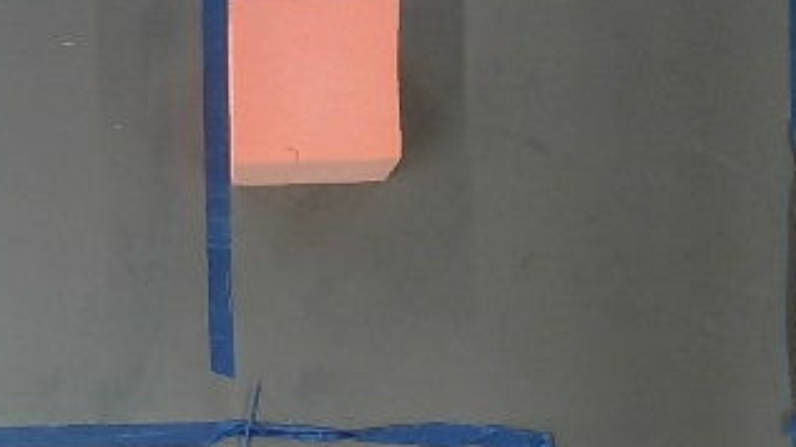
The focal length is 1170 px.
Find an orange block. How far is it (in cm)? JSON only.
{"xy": [317, 84], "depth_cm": 41.6}
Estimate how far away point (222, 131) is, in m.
0.476
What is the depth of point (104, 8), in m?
0.474
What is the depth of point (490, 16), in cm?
47.2
